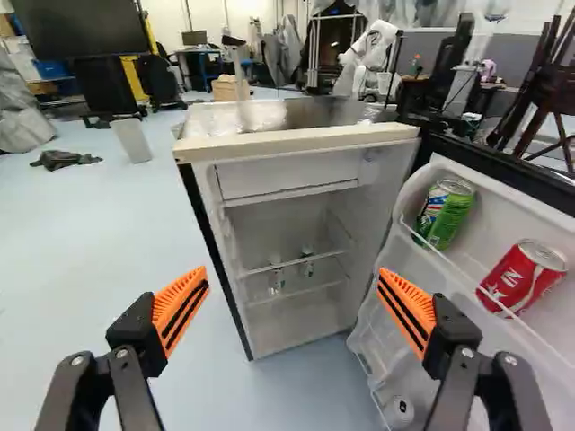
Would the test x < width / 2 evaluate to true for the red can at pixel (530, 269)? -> no
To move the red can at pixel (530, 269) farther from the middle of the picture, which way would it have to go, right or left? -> right
